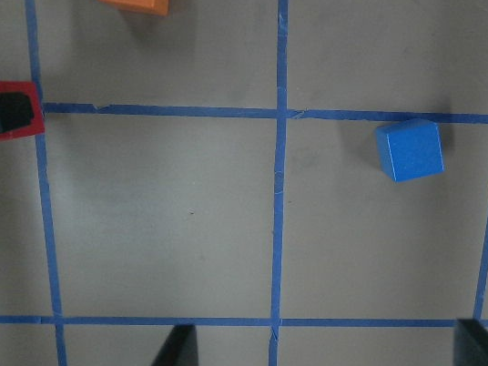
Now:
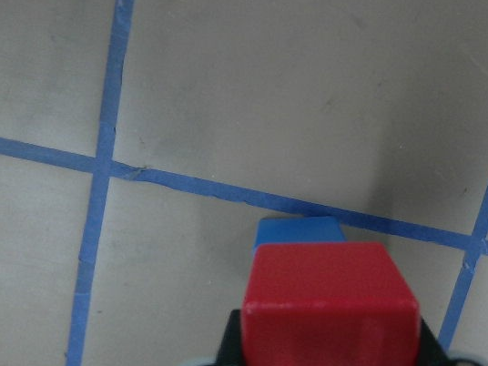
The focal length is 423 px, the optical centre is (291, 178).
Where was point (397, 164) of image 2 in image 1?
[451, 79]
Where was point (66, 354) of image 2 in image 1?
[272, 232]
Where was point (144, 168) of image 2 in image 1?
[305, 110]
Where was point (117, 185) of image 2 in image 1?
[291, 123]
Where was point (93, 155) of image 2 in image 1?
[275, 107]
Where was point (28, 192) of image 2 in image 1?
[241, 137]
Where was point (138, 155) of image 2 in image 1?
[301, 103]
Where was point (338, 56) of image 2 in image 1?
[407, 23]
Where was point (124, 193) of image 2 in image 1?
[295, 127]
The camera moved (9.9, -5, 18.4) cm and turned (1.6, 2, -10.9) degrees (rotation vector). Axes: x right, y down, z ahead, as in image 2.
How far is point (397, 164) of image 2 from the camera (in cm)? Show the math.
In image 1: (451, 79)
Lens distortion: small
With the camera's turn undone = (451, 79) rotated by (-1.6, -2, 10.9) degrees = (448, 123)
Shift in x = 448 - 397 = 51 px
Pixels from centre = 448 - 291 = 157 px
Depth = (focal length * move right - pixels from centre * move ahead) / shift = (423 * 9.9 - 157 * 18.4) / 51 = (4187.7 - 2888.8) / 51 = 1298.9 / 51 = 25.5 cm
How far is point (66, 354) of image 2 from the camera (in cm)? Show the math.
In image 1: (272, 232)
Lens distortion: small
With the camera's turn undone = (272, 232) rotated by (-1.6, -2, 10.9) degrees = (246, 238)
Shift in x = 246 - 66 = 180 px
Pixels from centre = 246 - 291 = -45 px
Depth = (focal length * move right - pixels from centre * move ahead) / shift = (423 * 9.9 - (-45) * 18.4) / 180 = (4187.7 - (-828)) / 180 = 5015.7 / 180 = 27.9 cm
